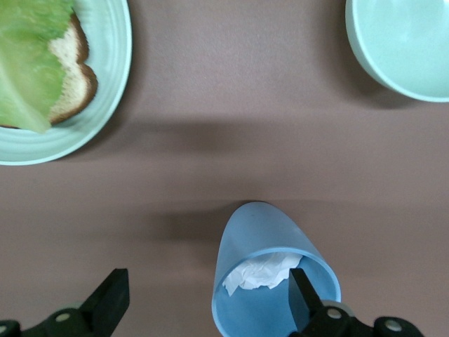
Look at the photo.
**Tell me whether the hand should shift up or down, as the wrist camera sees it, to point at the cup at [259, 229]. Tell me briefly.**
Direction: up.

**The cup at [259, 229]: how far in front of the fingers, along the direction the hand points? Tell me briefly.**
1.0 inches along the approach axis.

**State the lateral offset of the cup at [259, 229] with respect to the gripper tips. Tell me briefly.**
Maybe 1.3 inches right.

